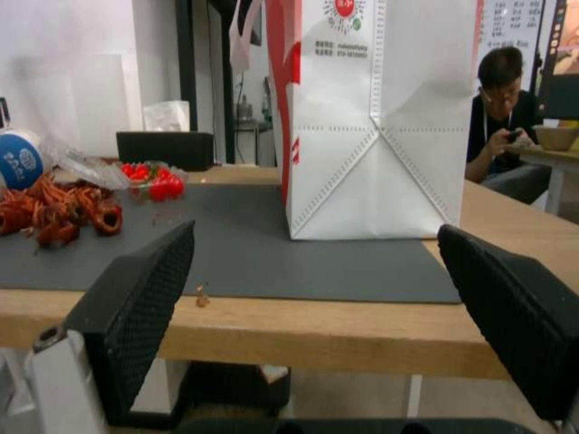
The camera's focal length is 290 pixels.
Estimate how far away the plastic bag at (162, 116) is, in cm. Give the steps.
Physical size ≈ 12.5 cm
Edge pixels: (143, 116), (189, 116)
Size in pixels = 189 - 143 = 46 px
Distance from the camera = focal length * physical size / size in pixels = 290 * 12.5 / 46 = 78.8 cm
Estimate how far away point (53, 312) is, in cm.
21.9
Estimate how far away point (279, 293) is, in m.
0.238
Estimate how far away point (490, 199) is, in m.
0.513
